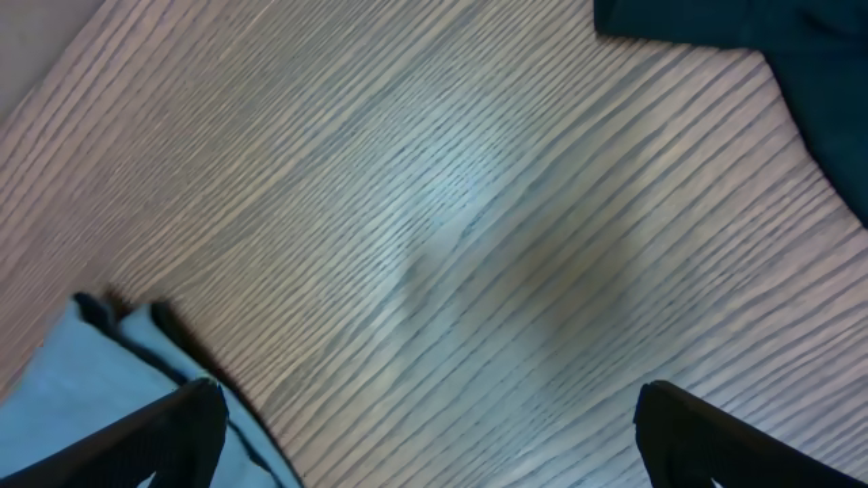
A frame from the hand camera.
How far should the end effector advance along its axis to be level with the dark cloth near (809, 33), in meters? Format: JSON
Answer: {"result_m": 0.160}
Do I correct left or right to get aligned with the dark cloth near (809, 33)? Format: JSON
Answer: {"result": "right"}
